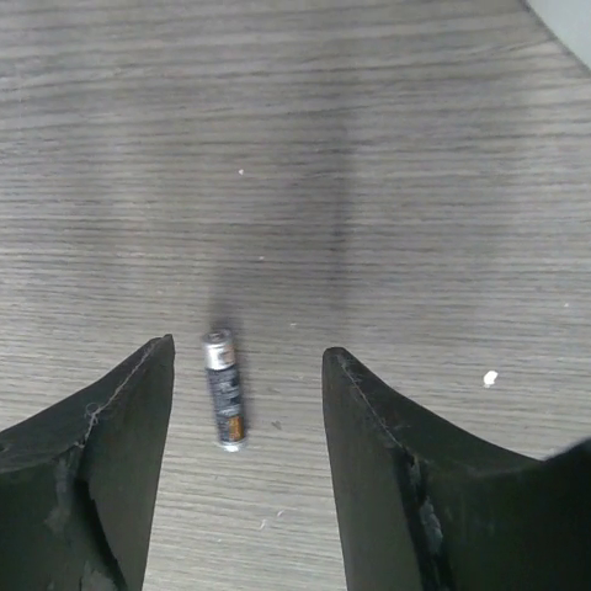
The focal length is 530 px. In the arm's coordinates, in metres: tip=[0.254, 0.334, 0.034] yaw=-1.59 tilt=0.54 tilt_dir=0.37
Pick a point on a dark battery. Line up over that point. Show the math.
Dark battery: at (219, 344)
Where the gripper would land: (261, 327)
Gap right in the picture ≈ -0.013 m
Gap up in the picture ≈ -0.005 m
Picture right, in the arm's axes = (cos(yaw), sin(yaw)) = (cos(-1.59), sin(-1.59)) = (-0.019, -1.000)
Picture up, in the arm's axes = (-sin(yaw), cos(yaw)) = (1.000, -0.019)
Move = gap right × picture right + gap up × picture up = -0.013 × (-0.019, -1.000) + (-0.005) × (1.000, -0.019) = (-0.005, 0.013) m
Target = tip + move = (0.254, 0.334) + (-0.005, 0.013) = (0.249, 0.347) m
Length of the move = √((-0.005)² + 0.013²) = 0.014 m
Lined up before moving (within 0.02 m)? 0.014 < 0.02, so yes
